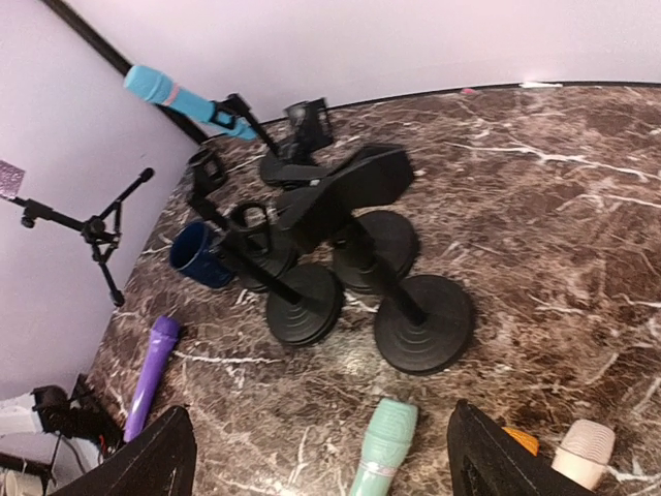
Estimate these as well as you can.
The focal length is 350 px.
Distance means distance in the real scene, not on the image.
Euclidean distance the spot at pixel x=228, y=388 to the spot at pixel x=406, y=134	0.45 meters
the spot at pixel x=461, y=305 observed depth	0.33 meters
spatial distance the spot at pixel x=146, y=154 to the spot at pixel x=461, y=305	0.84 meters
